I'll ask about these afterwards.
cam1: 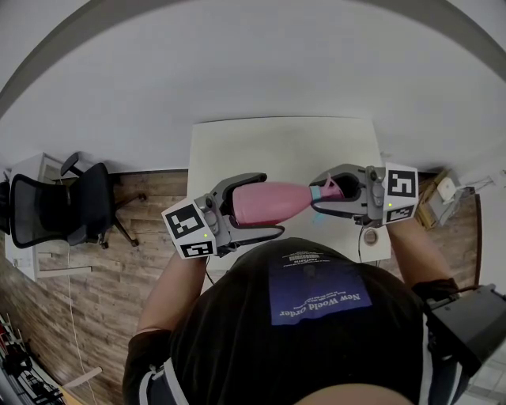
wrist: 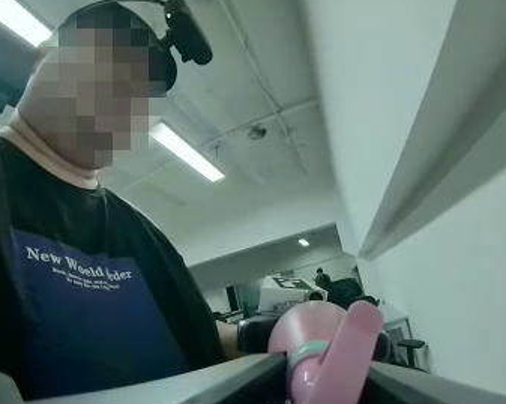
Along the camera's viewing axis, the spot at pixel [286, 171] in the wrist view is 12.9 feet out.
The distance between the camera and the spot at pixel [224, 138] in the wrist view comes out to 9.9 feet.
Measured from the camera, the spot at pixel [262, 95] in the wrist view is 8.6 feet away.
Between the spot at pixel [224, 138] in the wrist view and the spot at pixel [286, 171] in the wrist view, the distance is 4.4 feet.
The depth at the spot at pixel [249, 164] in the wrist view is 11.8 feet.
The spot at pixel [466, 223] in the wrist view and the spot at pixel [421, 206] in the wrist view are 1.1 feet apart.
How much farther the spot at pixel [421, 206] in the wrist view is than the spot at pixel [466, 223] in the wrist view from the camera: 1.1 feet.
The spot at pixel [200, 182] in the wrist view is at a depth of 13.9 feet.
